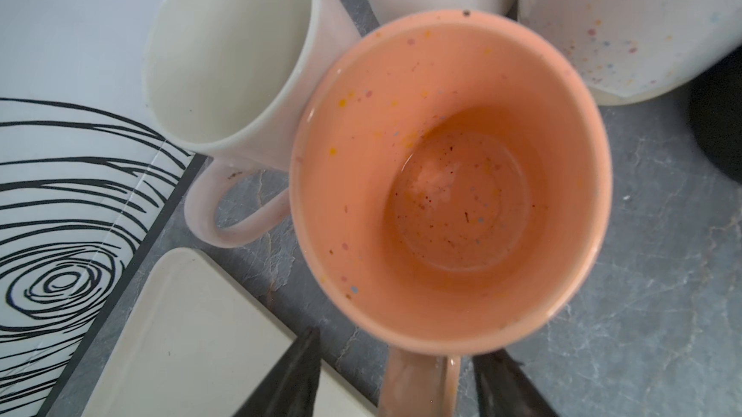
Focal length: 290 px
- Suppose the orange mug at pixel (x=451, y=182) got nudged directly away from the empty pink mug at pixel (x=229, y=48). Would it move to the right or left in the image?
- Right.
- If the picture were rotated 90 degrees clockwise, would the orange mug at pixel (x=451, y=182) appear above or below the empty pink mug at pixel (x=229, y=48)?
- Below.
